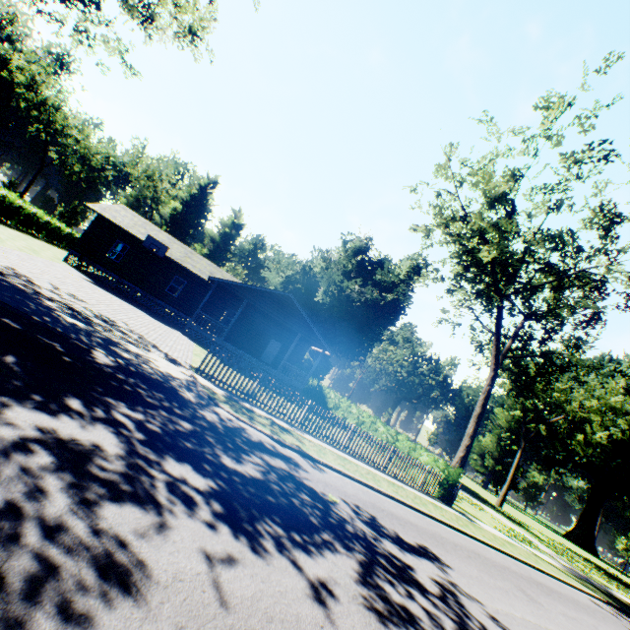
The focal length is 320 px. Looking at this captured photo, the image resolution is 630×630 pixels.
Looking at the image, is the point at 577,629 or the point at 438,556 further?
the point at 577,629

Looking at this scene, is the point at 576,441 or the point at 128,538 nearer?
the point at 128,538

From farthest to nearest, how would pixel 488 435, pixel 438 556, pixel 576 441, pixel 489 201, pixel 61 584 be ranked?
1. pixel 488 435
2. pixel 576 441
3. pixel 489 201
4. pixel 438 556
5. pixel 61 584

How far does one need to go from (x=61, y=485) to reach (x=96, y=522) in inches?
23.1

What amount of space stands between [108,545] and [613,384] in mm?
54226

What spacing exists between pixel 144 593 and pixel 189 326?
21.2 m

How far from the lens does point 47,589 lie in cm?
231

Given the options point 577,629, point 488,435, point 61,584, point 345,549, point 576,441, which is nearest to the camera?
point 61,584

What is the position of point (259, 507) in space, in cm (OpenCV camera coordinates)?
(-92, 317, 519)

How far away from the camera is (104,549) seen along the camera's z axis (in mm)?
2877

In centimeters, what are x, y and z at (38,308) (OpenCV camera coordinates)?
(-746, -17, 851)

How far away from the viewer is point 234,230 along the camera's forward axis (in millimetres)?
65938

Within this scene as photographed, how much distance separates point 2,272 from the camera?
10367mm

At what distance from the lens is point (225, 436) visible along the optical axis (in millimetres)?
7469

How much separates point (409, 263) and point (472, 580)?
118ft

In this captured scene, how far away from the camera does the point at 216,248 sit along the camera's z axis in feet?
206

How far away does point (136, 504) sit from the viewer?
365 centimetres

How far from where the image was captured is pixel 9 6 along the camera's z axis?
73438 millimetres

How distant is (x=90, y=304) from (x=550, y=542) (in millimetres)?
43794

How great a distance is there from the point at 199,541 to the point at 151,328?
15.4 metres

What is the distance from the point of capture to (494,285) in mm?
21109

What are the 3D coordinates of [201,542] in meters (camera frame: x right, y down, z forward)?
(-1.32, 2.65, 3.66)
